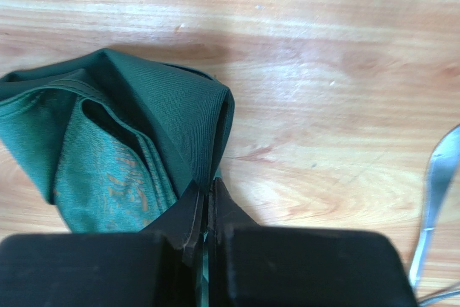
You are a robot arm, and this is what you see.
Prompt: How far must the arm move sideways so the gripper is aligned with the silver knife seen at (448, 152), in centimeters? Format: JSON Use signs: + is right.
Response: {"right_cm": 14.7}

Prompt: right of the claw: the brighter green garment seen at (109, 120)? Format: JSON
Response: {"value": false}

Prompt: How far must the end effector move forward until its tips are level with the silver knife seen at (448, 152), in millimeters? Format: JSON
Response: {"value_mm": 23}

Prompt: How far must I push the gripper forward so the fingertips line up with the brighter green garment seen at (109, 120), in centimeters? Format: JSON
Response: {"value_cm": 3.8}

